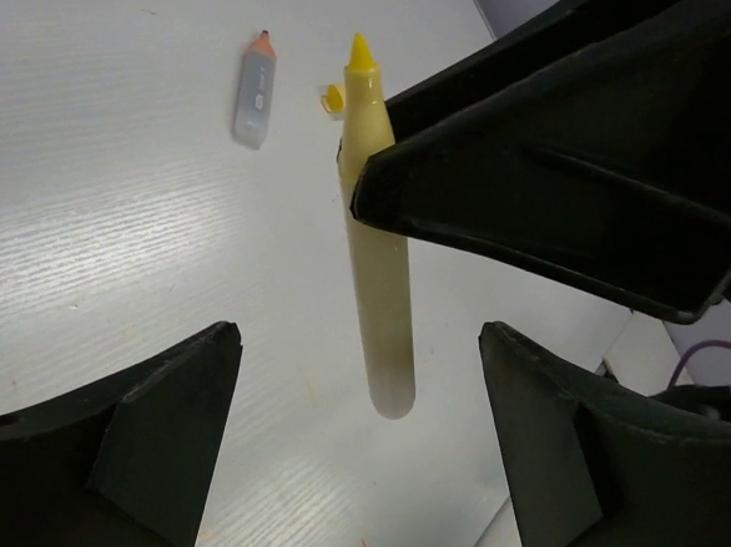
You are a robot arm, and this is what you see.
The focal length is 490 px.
<question>Could you estimate how far the spot at pixel (x=285, y=504) is from the camera? I need it in cm.</question>
<answer>Approximately 29.0cm.</answer>
<question>How do the spot at pixel (x=232, y=277) and the spot at pixel (x=609, y=494) compare, which is closer to the camera?</question>
<answer>The spot at pixel (x=609, y=494).</answer>
<question>Can you tell how far the spot at pixel (x=210, y=38) is from the camera? I need it in cm.</question>
<answer>Approximately 36.0cm.</answer>
<question>Say the depth of the spot at pixel (x=403, y=161). I need it in cm.</question>
<answer>Approximately 9.4cm.</answer>
